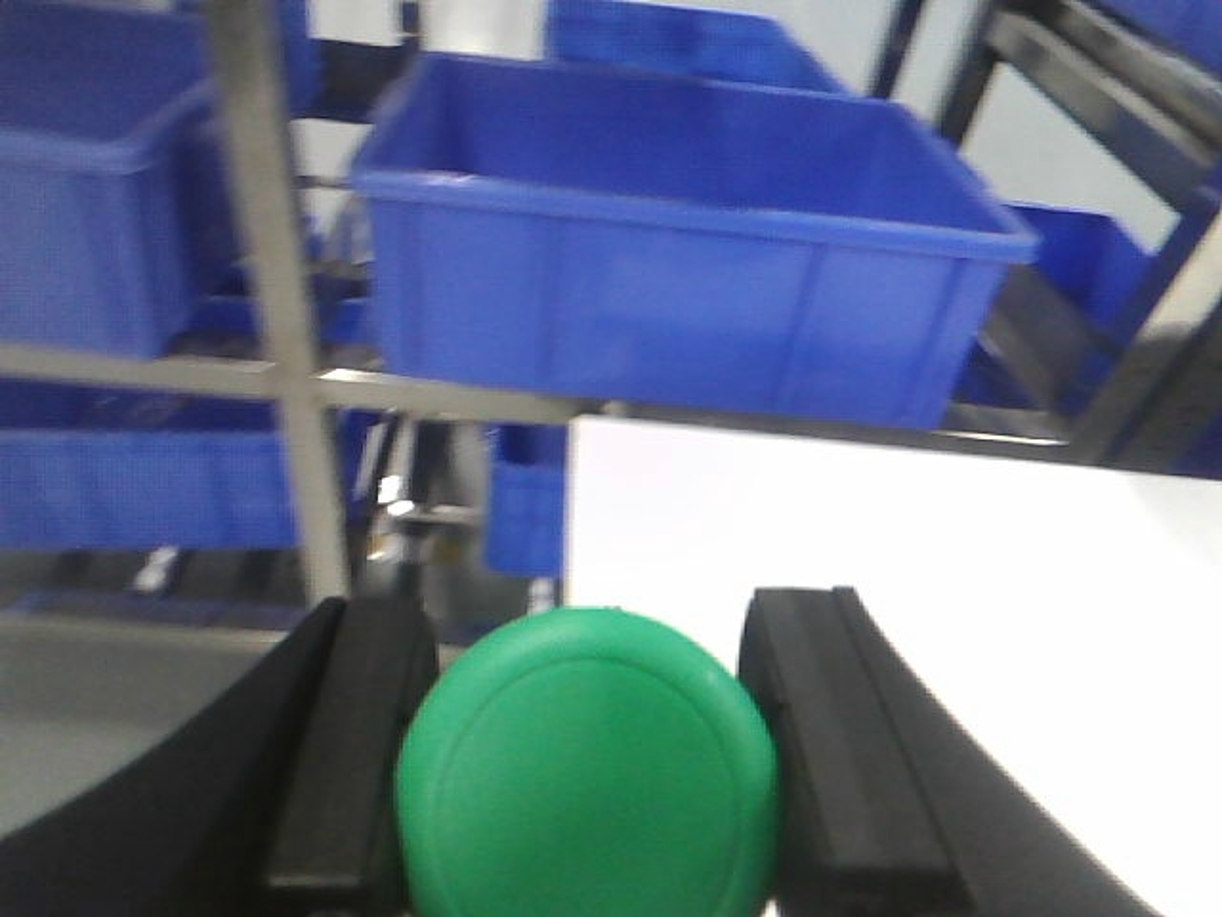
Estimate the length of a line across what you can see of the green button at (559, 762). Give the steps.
True size: about 3.7 cm
Opposite edges: (400, 762), (776, 762)
Size in pixels = 776 - 400 = 376 px
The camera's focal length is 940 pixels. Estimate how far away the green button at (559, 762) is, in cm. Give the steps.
Depth = focal length * true size / size in pixels = 940 * 3.7 / 376 = 9.2 cm
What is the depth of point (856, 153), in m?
0.95
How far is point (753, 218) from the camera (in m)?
0.64
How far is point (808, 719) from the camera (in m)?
0.10
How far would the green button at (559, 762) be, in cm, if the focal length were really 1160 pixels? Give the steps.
Depth = focal length * true size / size in pixels = 1160 * 3.7 / 376 = 11.4 cm
